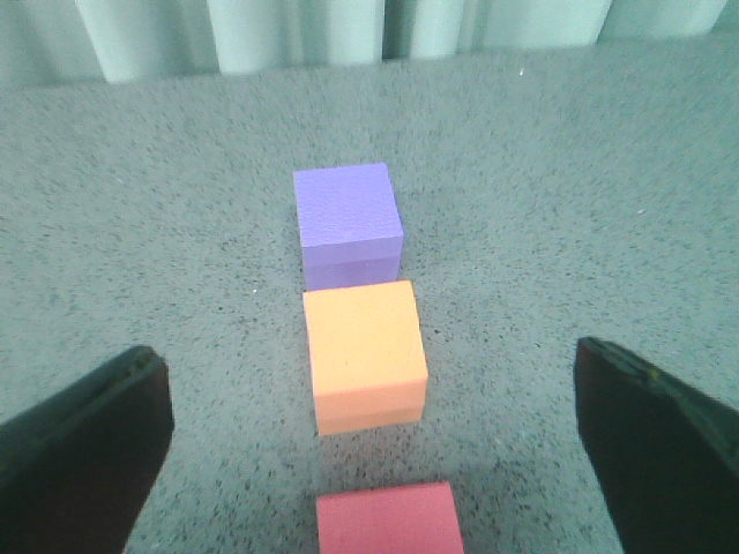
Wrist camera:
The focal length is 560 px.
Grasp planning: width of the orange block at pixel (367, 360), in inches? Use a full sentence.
The orange block at pixel (367, 360) is roughly 2.2 in across.
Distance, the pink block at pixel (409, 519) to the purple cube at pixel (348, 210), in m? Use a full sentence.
Taking depth into account, the pink block at pixel (409, 519) and the purple cube at pixel (348, 210) are 0.173 m apart.
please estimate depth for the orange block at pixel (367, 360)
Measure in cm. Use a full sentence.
Looking through the camera, the orange block at pixel (367, 360) is about 28.2 cm away.
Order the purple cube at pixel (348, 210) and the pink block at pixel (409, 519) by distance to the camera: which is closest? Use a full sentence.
From the camera's viewpoint, the closer of the purple cube at pixel (348, 210) and the pink block at pixel (409, 519) is the pink block.
